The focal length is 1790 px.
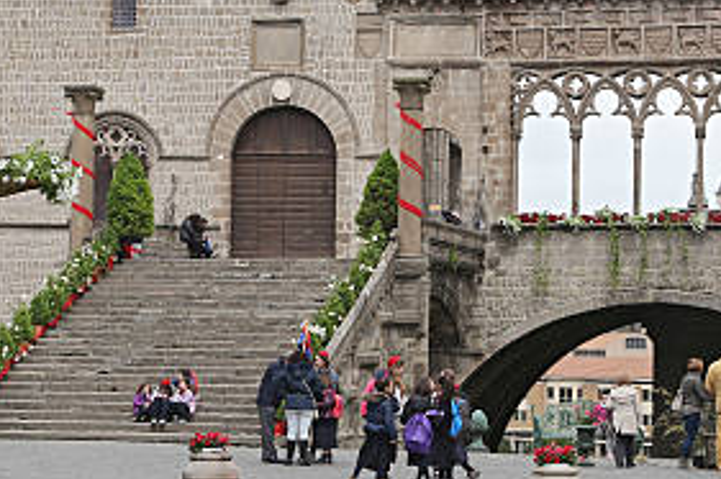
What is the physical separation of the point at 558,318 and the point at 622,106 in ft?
14.9

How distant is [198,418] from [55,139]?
1320 cm

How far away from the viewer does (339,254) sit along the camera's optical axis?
1473 inches

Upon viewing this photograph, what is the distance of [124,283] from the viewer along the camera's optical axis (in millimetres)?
32228

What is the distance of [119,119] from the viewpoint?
1507 inches

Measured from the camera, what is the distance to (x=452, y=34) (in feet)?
121

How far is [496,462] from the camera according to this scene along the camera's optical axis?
81.0 ft

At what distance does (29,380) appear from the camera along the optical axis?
28543 mm

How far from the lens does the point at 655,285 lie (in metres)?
35.6

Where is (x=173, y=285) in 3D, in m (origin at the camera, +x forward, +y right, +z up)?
(32.01, -3.35, -0.83)

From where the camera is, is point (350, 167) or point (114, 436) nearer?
point (114, 436)

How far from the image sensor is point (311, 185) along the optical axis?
3761cm

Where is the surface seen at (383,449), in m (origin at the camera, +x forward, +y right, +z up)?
(19.62, 0.25, -2.30)

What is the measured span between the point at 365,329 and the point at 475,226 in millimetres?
8588

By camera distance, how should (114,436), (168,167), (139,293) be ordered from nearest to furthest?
1. (114,436)
2. (139,293)
3. (168,167)

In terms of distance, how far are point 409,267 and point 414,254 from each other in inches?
14.5

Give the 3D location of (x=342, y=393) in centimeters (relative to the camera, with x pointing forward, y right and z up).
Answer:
(2666, -27, -229)

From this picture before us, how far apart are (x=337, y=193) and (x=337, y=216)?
483mm

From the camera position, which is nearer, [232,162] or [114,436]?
[114,436]

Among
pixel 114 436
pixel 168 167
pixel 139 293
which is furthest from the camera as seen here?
pixel 168 167

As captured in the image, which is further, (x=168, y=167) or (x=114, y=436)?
(x=168, y=167)

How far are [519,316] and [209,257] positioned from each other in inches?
251

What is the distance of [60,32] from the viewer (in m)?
38.6
